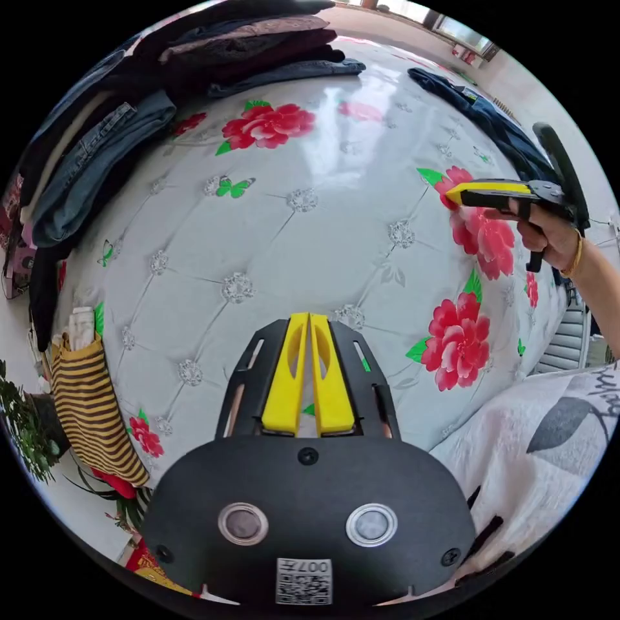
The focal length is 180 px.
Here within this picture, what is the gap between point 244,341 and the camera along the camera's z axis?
0.17 metres

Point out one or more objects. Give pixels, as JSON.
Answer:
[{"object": "dark blue jeans", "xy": [490, 123]}, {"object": "white floral bed cover", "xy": [310, 245]}, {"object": "striped bag", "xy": [90, 414]}]

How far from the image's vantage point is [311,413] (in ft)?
0.55
